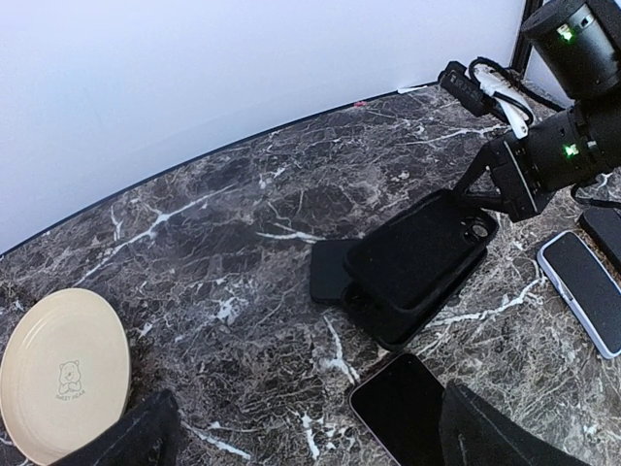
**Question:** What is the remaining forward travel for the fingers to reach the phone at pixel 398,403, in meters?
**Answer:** roughly 0.102 meters

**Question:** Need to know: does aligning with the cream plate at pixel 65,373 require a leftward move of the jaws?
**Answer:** yes

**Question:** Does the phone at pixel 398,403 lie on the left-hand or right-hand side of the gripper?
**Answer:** right

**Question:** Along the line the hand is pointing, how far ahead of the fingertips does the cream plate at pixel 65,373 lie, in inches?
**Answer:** roughly 4.9 inches

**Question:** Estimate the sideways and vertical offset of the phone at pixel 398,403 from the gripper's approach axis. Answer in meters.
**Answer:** right by 0.075 meters, then down by 0.137 meters

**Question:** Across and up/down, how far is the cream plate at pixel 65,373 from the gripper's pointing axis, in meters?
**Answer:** left by 0.259 meters, then down by 0.160 meters

